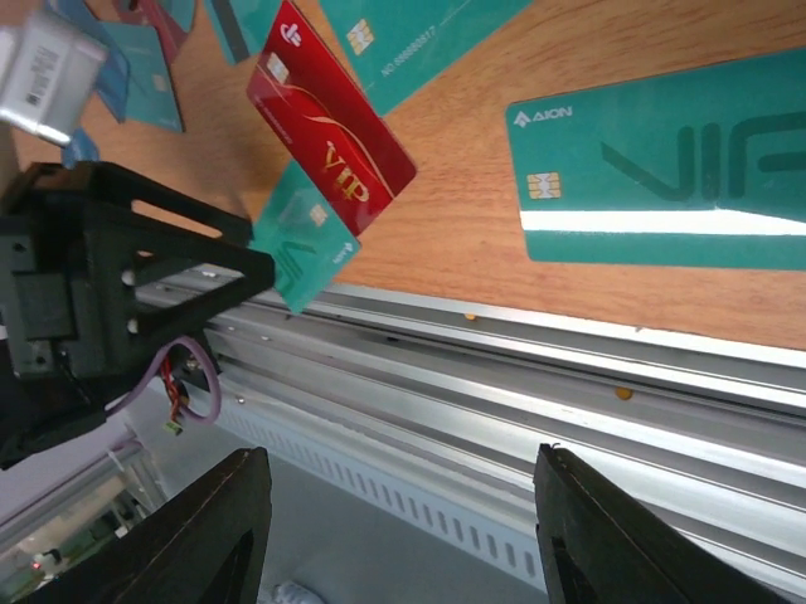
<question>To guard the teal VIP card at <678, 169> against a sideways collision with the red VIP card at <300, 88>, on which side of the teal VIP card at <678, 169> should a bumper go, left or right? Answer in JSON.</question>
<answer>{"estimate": "left"}</answer>
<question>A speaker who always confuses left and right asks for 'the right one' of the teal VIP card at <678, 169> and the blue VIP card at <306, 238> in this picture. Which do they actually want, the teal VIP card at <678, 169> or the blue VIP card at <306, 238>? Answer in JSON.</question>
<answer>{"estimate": "the blue VIP card"}</answer>
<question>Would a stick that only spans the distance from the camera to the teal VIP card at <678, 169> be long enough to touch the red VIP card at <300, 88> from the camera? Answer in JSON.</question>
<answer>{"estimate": "no"}</answer>
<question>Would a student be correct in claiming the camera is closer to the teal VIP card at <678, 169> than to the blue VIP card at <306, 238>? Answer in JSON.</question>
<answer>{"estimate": "yes"}</answer>
